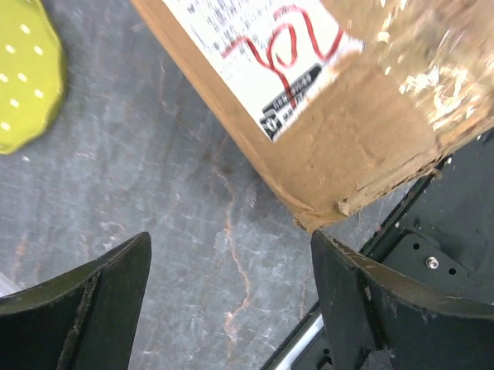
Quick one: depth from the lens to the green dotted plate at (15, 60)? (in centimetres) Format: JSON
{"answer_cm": 37.2}
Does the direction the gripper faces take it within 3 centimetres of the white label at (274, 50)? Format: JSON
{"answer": false}
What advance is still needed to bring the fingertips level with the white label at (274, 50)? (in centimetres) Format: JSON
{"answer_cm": 5.9}
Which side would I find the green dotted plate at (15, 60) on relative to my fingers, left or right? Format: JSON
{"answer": "left"}
